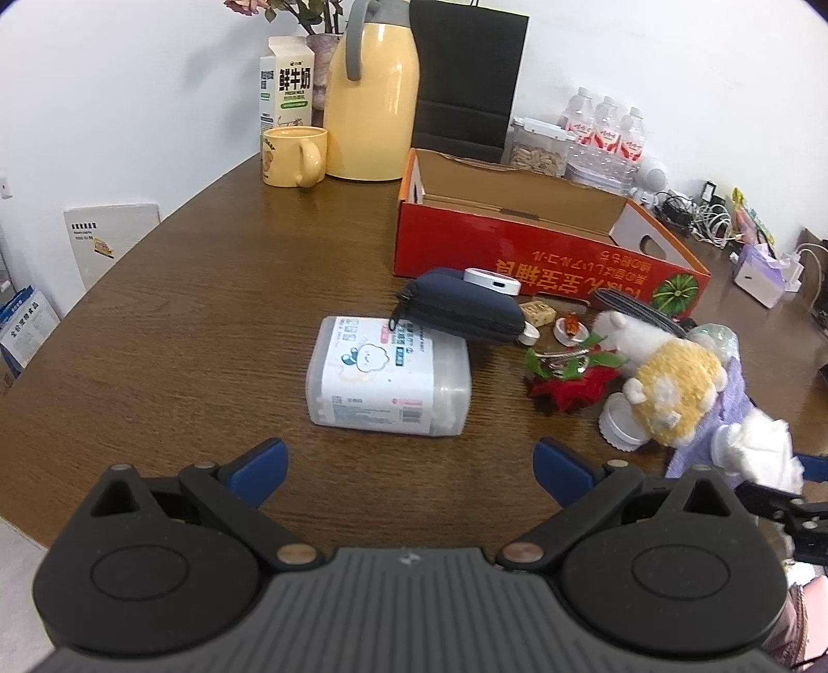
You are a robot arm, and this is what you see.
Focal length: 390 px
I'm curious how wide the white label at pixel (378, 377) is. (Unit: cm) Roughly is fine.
5 cm
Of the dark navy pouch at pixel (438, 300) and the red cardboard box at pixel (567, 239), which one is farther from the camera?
The red cardboard box
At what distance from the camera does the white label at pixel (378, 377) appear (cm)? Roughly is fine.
19 cm
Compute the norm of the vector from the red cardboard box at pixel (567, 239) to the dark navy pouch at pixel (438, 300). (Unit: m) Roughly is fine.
0.17 m
